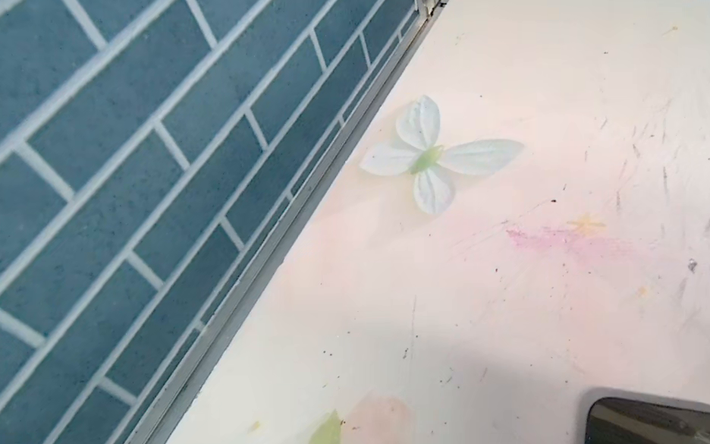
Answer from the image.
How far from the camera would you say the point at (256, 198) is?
42.9 cm from the camera.

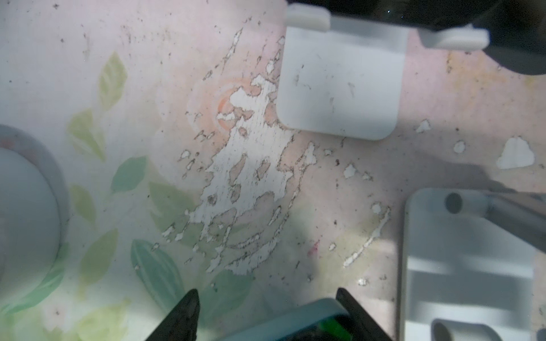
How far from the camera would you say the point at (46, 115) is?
11.8 cm from the camera.

